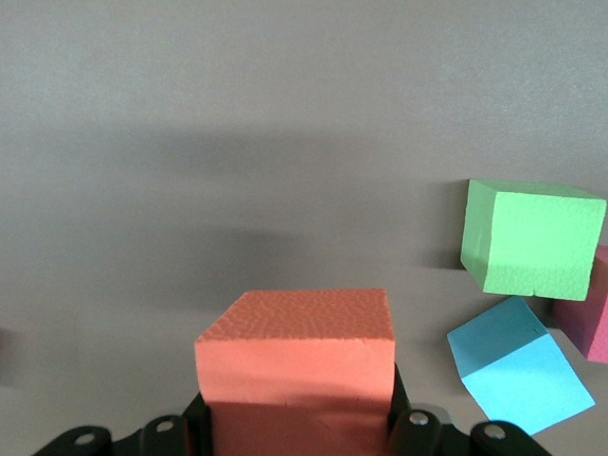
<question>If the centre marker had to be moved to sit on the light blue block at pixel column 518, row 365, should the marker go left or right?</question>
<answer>Right.</answer>
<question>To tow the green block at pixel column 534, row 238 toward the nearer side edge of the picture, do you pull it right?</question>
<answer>Yes.</answer>
